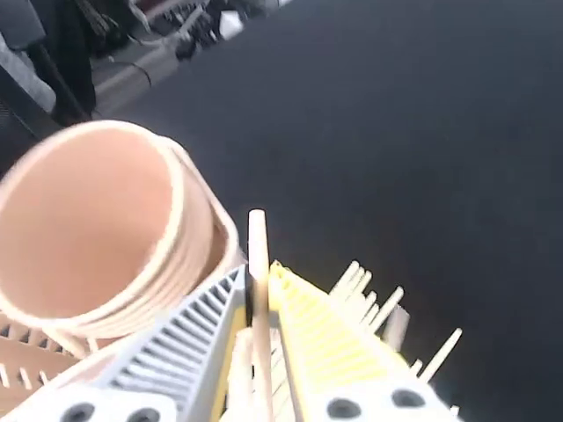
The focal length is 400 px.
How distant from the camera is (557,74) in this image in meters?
0.360

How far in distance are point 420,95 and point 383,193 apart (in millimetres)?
111

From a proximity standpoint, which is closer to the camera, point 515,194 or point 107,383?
point 107,383

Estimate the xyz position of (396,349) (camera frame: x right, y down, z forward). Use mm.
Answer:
(85, 98, 274)

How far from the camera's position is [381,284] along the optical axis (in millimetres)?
296

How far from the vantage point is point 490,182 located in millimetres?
320

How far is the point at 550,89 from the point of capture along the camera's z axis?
0.353 metres

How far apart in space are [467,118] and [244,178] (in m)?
0.203

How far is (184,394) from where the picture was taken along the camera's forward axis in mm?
77

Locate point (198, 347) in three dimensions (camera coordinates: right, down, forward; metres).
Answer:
(-0.017, 0.032, 0.091)

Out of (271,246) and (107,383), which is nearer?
(107,383)

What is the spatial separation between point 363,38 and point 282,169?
0.176 meters

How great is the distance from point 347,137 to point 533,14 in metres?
0.235

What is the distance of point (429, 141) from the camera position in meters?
0.347

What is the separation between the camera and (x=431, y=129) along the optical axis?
352mm

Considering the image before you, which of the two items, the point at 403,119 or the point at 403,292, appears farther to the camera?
the point at 403,119

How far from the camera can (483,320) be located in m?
0.275
